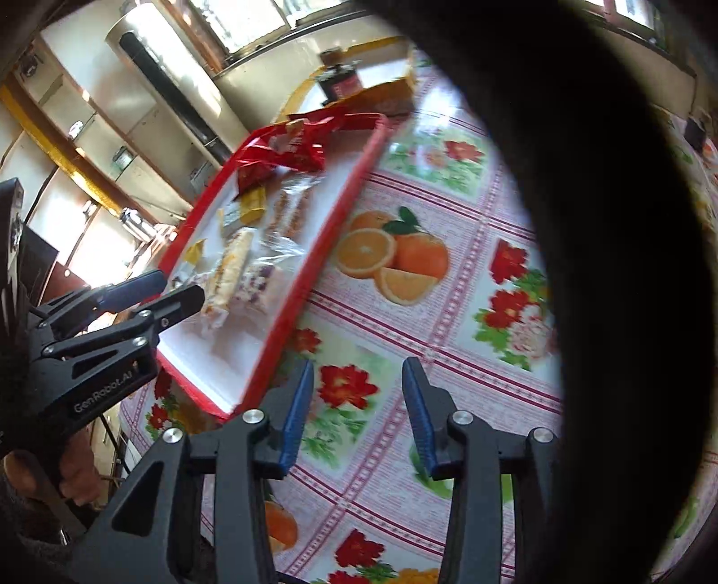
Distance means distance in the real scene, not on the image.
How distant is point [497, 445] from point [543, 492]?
Roughly 2.1 centimetres in a straight line.

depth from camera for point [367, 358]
The depth is 18.5 centimetres.

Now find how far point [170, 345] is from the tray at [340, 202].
Close to 22.1 centimetres.

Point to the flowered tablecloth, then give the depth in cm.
[404, 269], 20.3 centimetres

